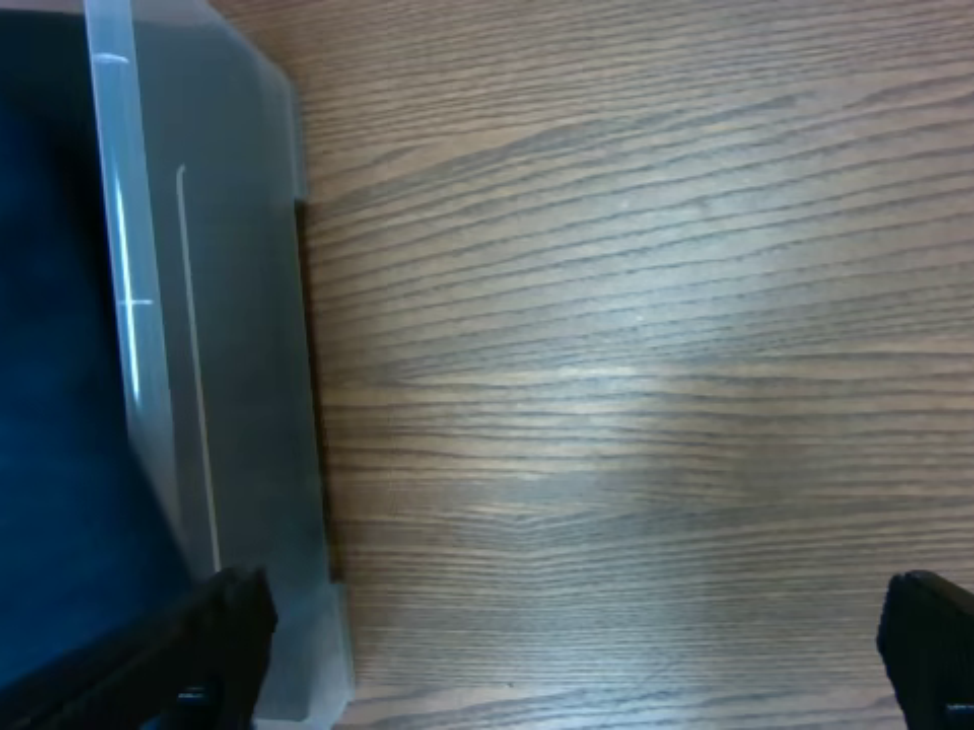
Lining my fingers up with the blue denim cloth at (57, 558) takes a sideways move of 16cm left.
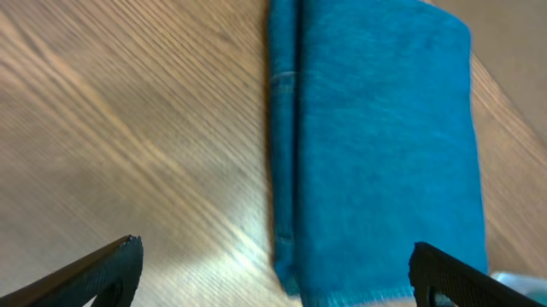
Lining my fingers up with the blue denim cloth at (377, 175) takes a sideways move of 9cm right.
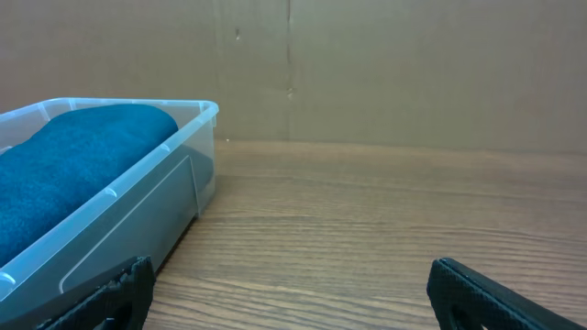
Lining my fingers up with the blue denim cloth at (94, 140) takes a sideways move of 21cm left.
